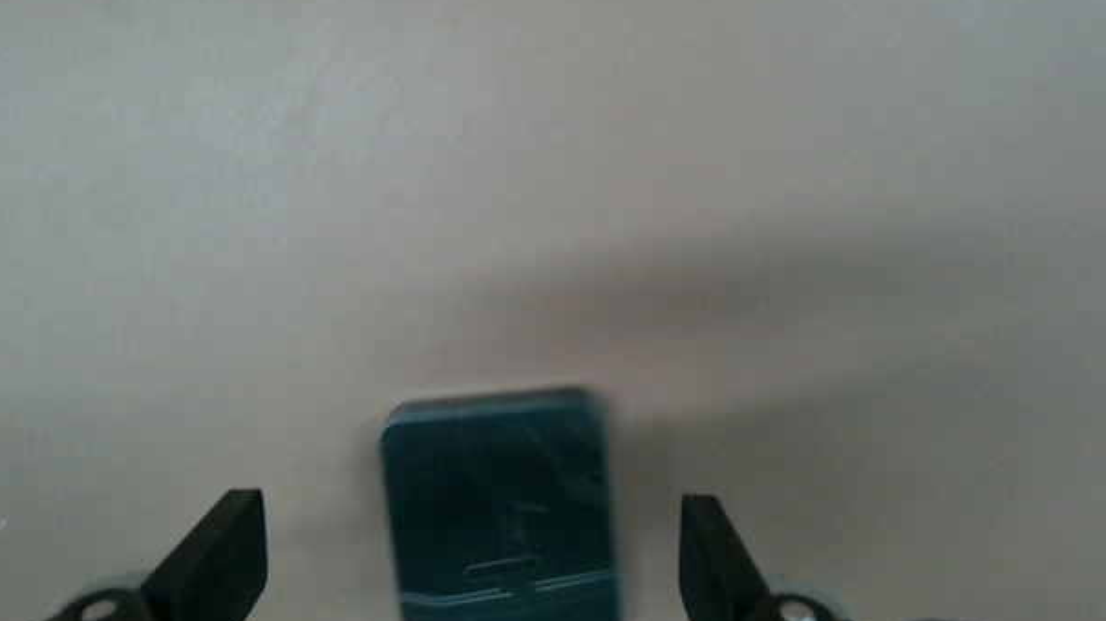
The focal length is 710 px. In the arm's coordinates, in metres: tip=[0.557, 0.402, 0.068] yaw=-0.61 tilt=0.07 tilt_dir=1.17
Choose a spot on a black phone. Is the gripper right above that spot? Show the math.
Black phone: pixel (503, 519)
Spot straight below the gripper: (492, 436)
Error right in the picture ≈ 0.003 m
Error up in the picture ≈ -0.027 m
Picture right, in the arm's axes = (cos(yaw), sin(yaw)) = (cos(-0.61), sin(-0.61)) = (0.820, -0.573)
Picture up, in the arm's axes = (-sin(yaw), cos(yaw)) = (0.573, 0.820)
Move = error right * picture right + error up * picture up = 0.003 * (0.820, -0.573) + (-0.027) * (0.573, 0.820) = (-0.013, -0.024) m
New position = tip + move = (0.557, 0.402) + (-0.013, -0.024) = (0.544, 0.378) m
Length of the move = sqrt((-0.013)^2 + (-0.024)^2) = 0.027 m
Lined up (within 0.02 m)? 0.027 >= 0.02, so no
